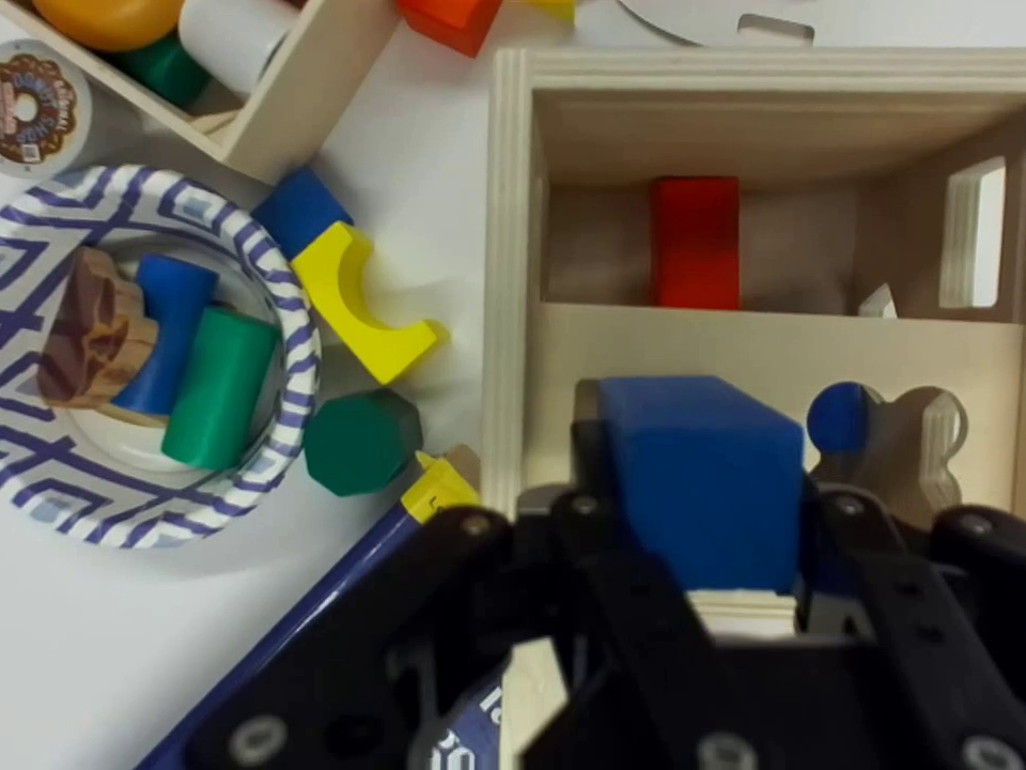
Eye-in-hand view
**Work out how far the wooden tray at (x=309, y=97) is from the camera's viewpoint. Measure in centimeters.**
28.6

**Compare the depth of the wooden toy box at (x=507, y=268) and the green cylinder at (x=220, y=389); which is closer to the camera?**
wooden toy box

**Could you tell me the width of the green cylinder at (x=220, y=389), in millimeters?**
29

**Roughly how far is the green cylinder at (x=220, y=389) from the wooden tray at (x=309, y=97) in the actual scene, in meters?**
0.114

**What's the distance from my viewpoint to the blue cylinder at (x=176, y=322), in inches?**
11.6

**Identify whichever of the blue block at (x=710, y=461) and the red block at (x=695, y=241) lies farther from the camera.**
red block

